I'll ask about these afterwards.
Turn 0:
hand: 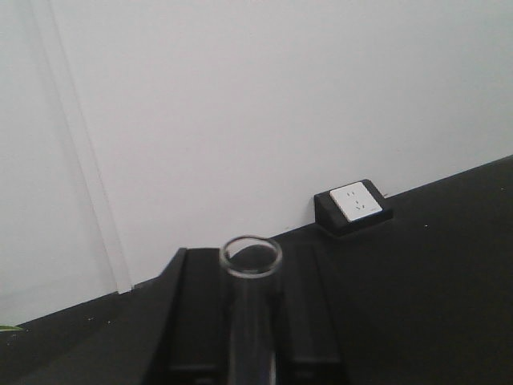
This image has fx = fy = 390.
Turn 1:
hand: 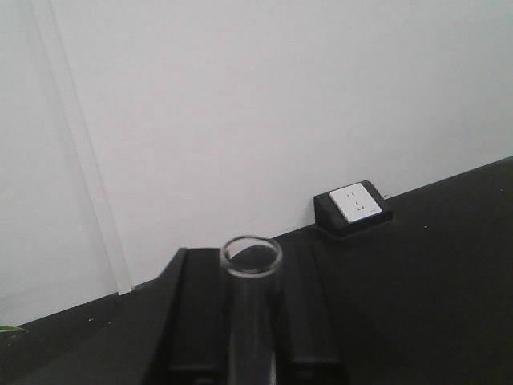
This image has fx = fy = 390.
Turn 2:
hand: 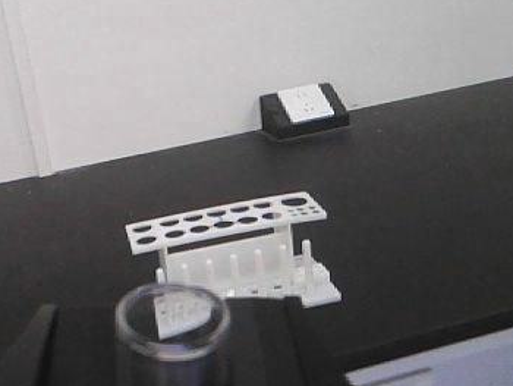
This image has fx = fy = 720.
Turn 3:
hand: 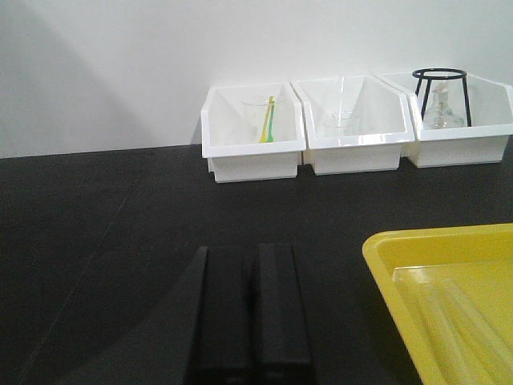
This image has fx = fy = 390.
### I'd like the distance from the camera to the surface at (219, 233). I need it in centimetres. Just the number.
50.1

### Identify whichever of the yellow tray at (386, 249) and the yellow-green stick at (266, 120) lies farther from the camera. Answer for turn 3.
yellow-green stick

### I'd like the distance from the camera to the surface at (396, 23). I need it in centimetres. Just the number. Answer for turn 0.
87.5

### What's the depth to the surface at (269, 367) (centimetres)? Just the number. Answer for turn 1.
9.9

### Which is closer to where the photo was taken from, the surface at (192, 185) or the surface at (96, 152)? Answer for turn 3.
surface at (192, 185)

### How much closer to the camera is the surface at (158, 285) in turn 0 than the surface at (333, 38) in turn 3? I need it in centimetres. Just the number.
65.9

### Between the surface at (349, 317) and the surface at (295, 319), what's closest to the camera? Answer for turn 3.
surface at (295, 319)

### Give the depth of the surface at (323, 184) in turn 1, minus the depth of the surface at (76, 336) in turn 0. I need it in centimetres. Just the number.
24.2

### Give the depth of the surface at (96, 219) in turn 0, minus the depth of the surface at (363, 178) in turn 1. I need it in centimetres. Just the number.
-23.2

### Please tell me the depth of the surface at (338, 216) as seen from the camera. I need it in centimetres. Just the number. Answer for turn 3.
51.9

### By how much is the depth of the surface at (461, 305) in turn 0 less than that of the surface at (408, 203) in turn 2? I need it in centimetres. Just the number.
46.2

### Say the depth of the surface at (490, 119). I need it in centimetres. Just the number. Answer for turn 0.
107.4

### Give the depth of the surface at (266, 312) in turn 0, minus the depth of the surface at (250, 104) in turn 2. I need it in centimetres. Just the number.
-136.5

